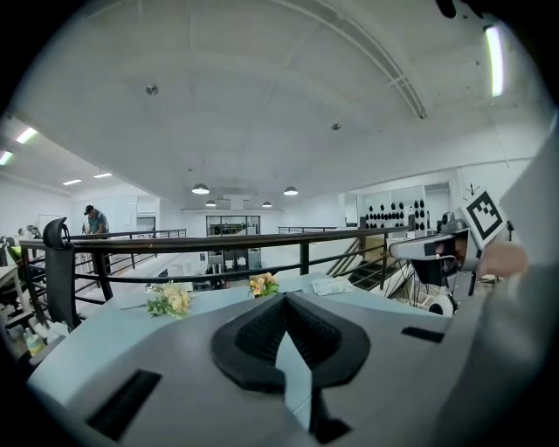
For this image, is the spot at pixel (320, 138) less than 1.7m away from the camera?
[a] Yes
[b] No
b
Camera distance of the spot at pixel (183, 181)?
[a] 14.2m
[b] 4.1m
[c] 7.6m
b
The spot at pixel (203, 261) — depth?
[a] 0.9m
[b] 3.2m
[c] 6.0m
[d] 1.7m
c
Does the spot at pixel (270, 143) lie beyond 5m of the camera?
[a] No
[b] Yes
a
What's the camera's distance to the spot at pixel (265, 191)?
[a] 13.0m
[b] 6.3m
b
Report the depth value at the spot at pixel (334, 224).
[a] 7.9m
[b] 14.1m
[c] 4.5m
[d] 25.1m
c
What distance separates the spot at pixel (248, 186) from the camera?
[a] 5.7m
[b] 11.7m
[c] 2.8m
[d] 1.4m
a
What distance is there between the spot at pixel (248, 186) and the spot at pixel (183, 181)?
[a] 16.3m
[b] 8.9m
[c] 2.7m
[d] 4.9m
c
